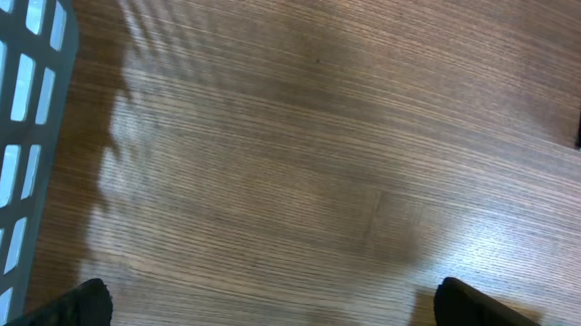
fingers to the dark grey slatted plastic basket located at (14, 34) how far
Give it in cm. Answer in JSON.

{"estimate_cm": 14.7}

